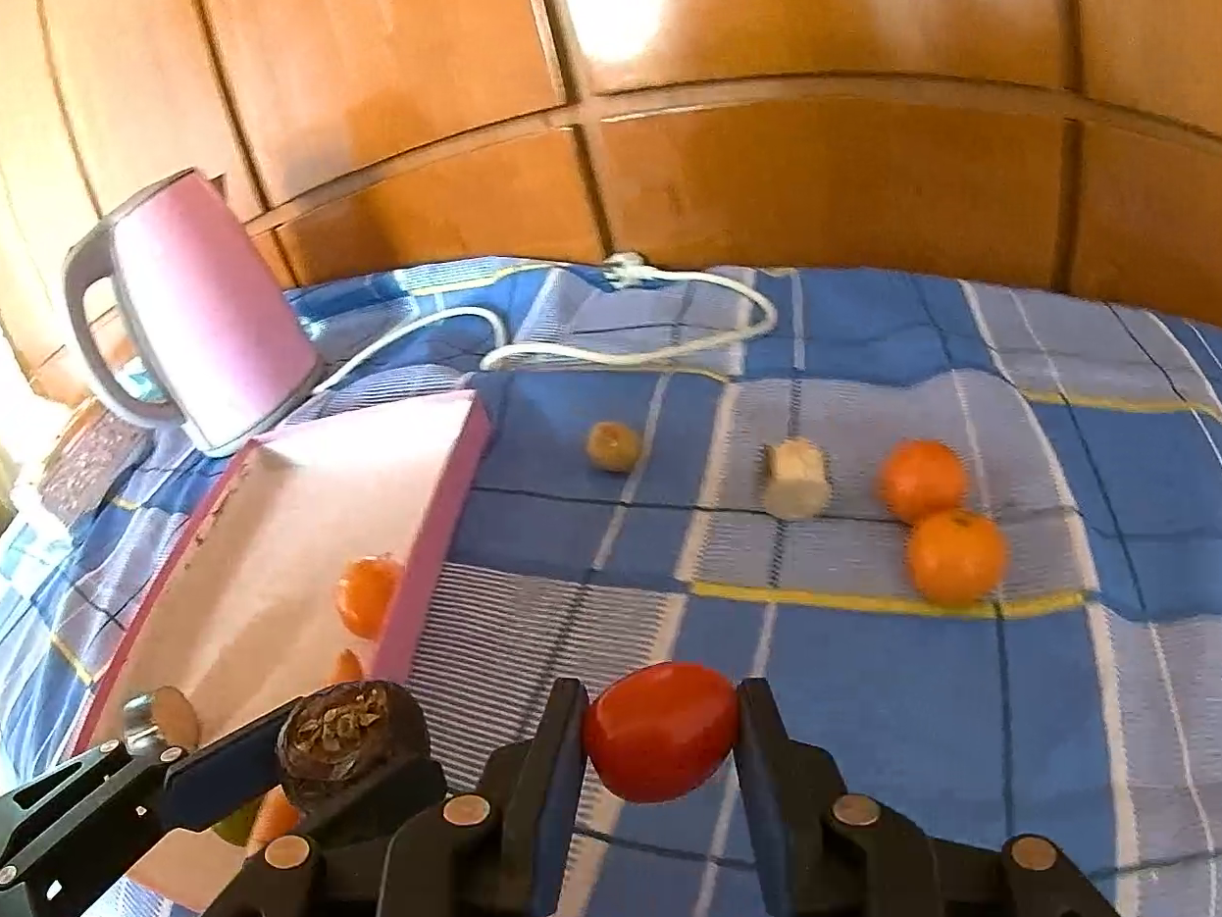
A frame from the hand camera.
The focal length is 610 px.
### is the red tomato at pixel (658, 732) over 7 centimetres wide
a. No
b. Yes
a

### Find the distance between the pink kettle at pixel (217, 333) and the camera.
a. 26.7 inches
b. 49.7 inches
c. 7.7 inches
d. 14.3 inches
d

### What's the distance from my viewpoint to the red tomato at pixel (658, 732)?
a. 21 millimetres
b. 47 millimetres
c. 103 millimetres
c

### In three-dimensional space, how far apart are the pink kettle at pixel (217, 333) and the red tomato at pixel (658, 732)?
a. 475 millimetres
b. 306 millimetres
a

